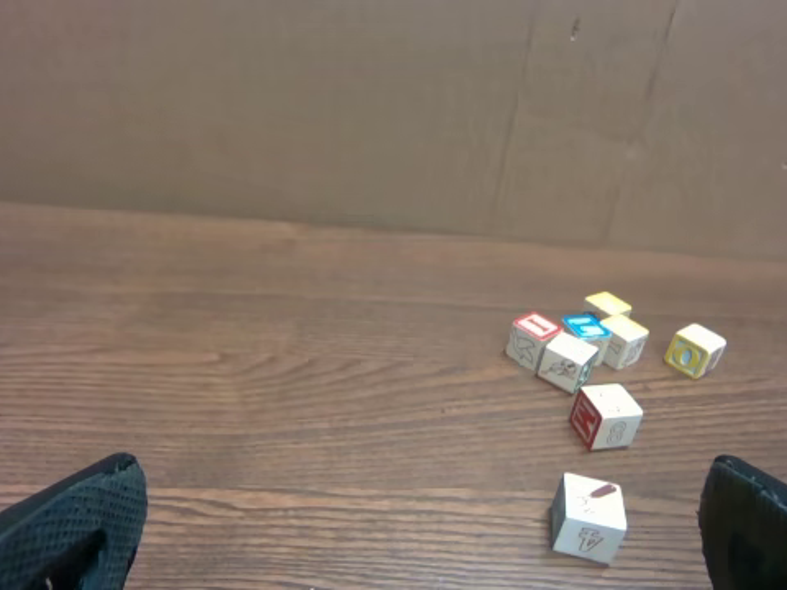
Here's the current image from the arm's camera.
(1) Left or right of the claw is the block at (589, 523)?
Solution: Right.
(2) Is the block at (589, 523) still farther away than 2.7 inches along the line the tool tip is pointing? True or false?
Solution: True.
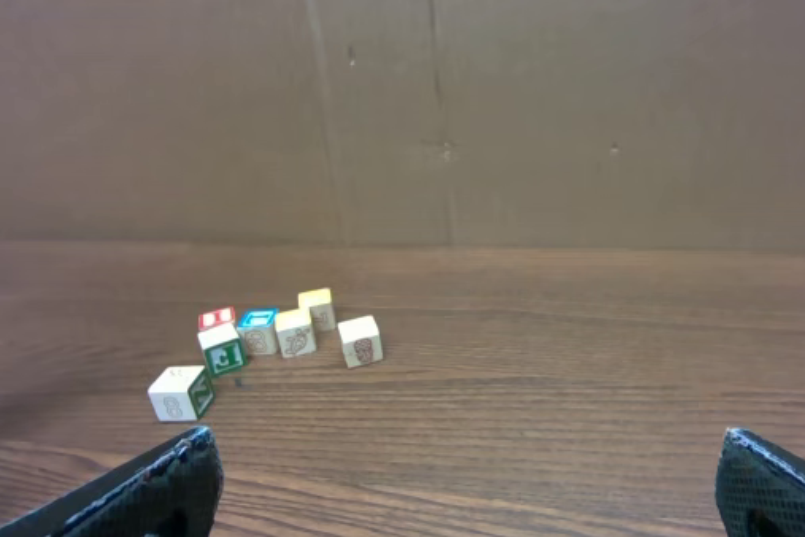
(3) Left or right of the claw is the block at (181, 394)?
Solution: Left.
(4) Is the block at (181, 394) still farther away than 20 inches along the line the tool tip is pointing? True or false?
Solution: False.
